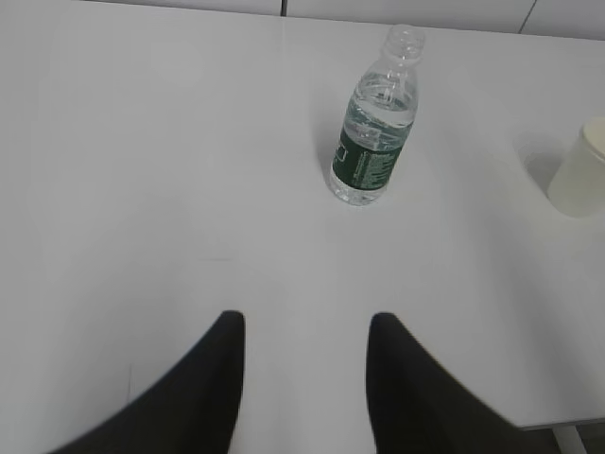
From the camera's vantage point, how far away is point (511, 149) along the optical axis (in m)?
0.56

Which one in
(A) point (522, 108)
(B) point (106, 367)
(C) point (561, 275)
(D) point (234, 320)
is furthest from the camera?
(A) point (522, 108)

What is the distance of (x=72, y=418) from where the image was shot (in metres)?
0.32

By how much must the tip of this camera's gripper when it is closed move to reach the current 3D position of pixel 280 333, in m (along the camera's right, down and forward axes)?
(-0.023, 0.064, 0.254)

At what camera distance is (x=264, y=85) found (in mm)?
580

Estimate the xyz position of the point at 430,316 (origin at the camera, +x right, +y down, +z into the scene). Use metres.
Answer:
(0.108, 0.089, 0.402)

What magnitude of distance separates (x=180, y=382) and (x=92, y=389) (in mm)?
292

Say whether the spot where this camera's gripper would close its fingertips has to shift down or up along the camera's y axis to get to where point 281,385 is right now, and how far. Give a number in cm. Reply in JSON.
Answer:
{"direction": "down", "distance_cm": 9.6}

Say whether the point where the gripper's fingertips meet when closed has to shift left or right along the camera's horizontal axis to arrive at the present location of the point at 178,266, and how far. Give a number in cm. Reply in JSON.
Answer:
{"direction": "left", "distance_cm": 11.2}

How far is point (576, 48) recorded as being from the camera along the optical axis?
749mm

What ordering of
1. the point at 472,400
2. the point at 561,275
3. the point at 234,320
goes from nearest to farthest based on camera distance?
1. the point at 472,400
2. the point at 234,320
3. the point at 561,275

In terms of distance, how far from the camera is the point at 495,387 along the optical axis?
0.37 m

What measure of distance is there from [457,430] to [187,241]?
0.37m

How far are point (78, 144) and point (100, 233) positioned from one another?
0.394 ft

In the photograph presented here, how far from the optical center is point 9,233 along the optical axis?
1.313 feet

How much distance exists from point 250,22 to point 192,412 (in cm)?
67.5

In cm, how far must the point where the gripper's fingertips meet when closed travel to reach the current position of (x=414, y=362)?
3.4

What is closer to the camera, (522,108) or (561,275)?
(561,275)

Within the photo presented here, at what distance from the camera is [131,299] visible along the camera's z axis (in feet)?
1.23

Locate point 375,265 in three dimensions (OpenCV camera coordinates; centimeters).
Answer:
(6.5, 4.8, 42.9)

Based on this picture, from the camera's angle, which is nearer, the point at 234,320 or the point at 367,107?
the point at 234,320

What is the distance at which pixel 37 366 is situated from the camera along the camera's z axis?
0.33 metres

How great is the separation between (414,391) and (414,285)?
0.35 m

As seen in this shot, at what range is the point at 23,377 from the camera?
12.90 inches

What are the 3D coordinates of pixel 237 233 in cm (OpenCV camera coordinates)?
(-6.3, 1.8, 43.1)

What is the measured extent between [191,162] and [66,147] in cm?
12.4

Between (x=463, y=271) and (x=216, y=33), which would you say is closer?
(x=463, y=271)
